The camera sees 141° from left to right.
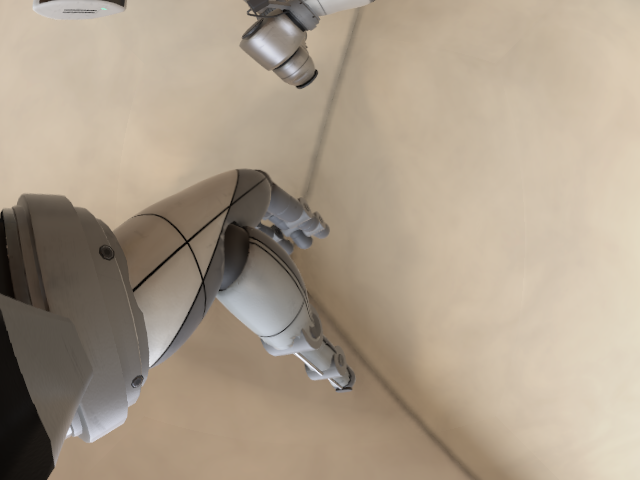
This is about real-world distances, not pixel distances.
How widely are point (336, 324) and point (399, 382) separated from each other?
1.496 ft

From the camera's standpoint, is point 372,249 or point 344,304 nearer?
point 372,249

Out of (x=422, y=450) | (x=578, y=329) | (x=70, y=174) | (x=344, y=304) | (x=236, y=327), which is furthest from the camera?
(x=344, y=304)

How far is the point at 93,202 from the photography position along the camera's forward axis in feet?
2.42

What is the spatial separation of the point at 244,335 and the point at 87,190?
93.3cm

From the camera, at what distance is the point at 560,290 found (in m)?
0.49

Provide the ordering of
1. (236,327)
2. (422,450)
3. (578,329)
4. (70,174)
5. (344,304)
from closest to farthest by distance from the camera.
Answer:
1. (578,329)
2. (70,174)
3. (422,450)
4. (236,327)
5. (344,304)

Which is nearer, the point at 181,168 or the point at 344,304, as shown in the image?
the point at 181,168

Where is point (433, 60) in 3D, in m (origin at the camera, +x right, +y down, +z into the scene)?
(0.389, -0.615, 0.687)

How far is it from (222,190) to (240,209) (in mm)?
10

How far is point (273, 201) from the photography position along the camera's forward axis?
0.482 ft

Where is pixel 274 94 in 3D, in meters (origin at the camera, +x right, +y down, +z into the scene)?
(-0.188, -0.600, 0.950)

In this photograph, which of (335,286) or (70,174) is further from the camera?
(335,286)

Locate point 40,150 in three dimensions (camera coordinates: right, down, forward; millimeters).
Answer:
(-978, -313, 490)

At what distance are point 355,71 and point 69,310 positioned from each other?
1.22 meters

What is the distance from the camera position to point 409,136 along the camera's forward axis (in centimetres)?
83.8

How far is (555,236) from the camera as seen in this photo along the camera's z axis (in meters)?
0.50

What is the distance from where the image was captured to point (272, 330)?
9.6 cm

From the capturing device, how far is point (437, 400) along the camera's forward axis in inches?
33.60

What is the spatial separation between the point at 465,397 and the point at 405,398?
0.32m

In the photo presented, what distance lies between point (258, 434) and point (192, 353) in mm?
447

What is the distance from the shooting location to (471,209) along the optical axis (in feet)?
2.31

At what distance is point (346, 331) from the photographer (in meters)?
1.27
